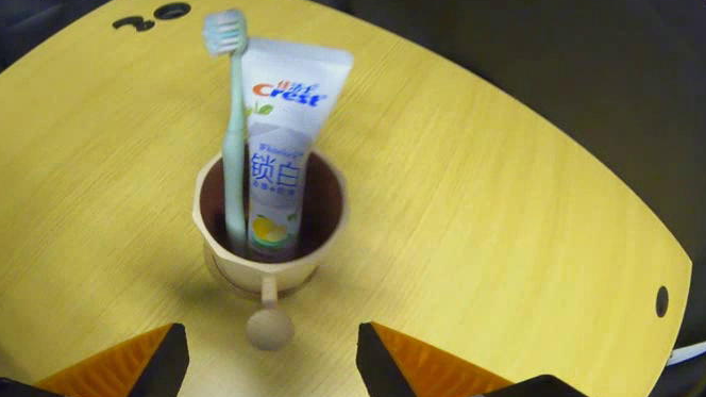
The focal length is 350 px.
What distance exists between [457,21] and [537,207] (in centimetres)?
24.8

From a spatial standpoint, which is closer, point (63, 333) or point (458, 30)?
point (63, 333)

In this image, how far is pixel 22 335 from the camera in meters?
0.178

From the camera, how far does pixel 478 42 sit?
0.349m

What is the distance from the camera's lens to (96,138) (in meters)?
0.279

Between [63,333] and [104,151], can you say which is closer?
[63,333]

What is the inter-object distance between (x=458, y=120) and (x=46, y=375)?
51.9cm

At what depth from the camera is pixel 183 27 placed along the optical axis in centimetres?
37.4

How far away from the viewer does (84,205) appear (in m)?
0.248

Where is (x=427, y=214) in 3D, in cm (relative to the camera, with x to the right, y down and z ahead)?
(7.1, 1.7, 31.6)

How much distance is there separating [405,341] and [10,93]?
564mm

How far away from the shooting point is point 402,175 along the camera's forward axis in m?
0.329

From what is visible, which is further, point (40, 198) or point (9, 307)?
point (40, 198)

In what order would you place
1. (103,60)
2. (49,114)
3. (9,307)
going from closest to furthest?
1. (9,307)
2. (49,114)
3. (103,60)

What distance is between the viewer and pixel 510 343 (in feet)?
0.908

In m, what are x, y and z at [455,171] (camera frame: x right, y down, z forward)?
(0.108, -0.029, 0.344)

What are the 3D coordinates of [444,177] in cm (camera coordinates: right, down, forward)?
(9.4, -2.3, 33.8)

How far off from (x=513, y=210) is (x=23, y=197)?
51.8cm

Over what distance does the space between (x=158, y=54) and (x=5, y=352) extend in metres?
0.437

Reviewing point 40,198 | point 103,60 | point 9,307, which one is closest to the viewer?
point 9,307

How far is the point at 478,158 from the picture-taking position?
0.359 m

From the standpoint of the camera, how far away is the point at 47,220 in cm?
23.1

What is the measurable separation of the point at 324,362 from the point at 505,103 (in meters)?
0.392
